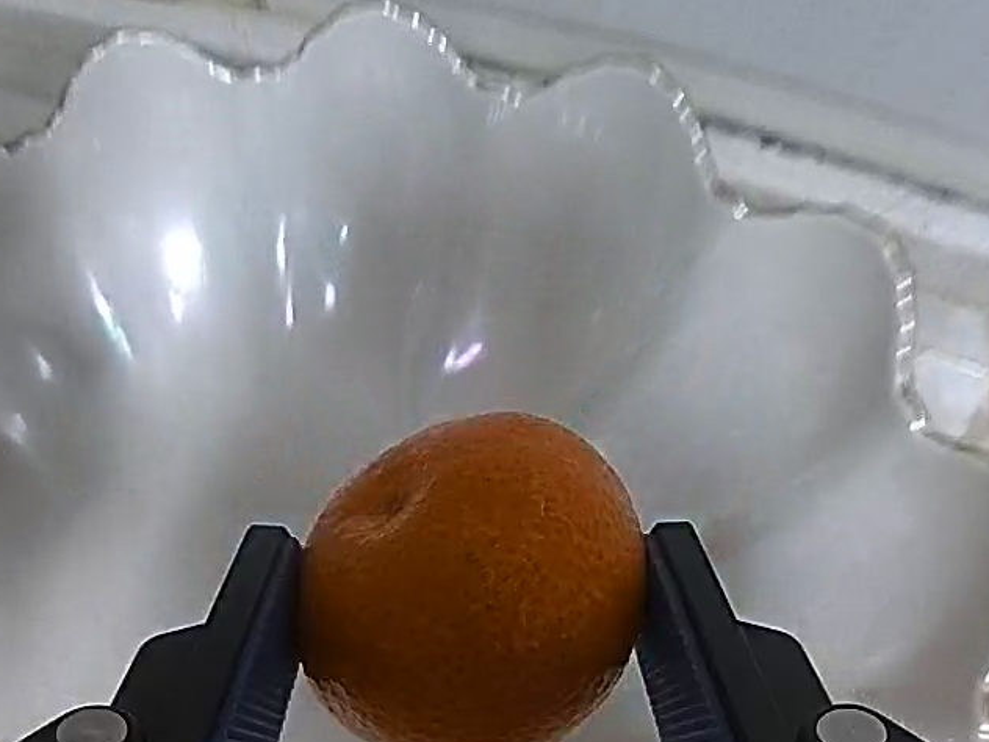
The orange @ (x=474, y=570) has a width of 4cm.
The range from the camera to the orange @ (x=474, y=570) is 10cm.
